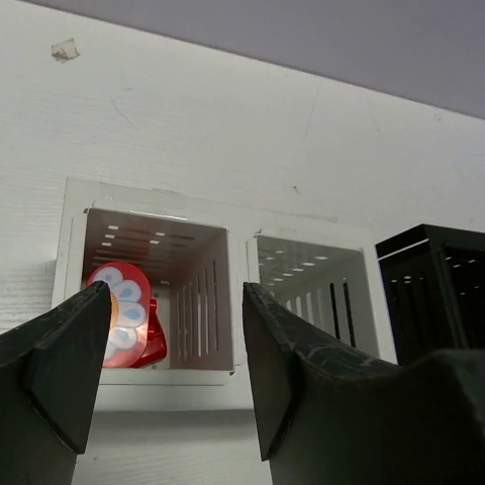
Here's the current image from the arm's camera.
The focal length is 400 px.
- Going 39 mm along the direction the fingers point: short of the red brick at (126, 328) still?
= nope
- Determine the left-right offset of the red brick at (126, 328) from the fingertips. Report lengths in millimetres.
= left: 30
